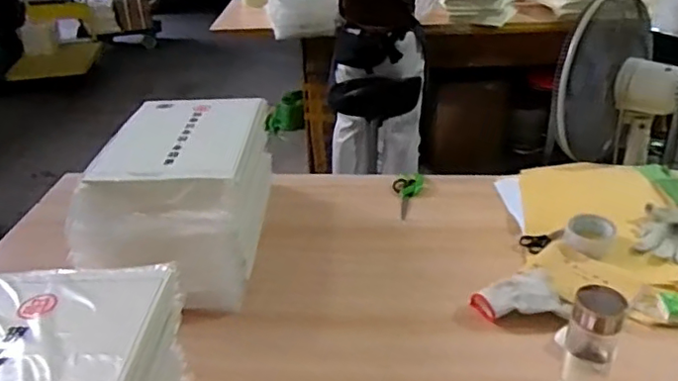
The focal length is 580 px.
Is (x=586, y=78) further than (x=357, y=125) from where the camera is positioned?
No

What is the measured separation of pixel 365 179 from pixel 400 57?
112.8 centimetres

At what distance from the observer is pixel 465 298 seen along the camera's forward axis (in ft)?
3.509

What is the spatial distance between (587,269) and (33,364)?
93.3 centimetres

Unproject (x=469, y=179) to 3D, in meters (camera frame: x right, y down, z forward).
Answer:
(0.322, -0.027, 1.438)

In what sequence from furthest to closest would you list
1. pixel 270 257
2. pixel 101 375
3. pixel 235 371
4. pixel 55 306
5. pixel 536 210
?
pixel 536 210 → pixel 270 257 → pixel 235 371 → pixel 55 306 → pixel 101 375

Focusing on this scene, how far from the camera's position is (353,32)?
2461mm

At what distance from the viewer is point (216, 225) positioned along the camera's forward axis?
3.268 ft

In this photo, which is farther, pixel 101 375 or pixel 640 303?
pixel 640 303

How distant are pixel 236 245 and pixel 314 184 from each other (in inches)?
15.58

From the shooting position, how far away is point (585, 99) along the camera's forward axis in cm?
155.9

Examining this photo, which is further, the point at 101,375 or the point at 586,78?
the point at 586,78

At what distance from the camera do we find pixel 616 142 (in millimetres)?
1523

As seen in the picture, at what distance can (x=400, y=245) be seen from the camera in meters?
1.204

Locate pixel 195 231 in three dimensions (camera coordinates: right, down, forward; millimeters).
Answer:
(-245, 69, 995)

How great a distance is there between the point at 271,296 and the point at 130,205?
298 millimetres

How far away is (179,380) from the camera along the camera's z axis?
71.2 cm

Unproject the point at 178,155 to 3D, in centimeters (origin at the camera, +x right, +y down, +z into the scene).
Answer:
(-30.4, -6.6, 110.7)

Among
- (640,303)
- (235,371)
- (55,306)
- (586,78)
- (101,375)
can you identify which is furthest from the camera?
(586,78)

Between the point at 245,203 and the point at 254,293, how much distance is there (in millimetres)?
173

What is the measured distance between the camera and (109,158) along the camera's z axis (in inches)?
44.62

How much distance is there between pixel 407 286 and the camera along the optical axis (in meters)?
1.101

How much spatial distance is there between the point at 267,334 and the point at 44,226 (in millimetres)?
665
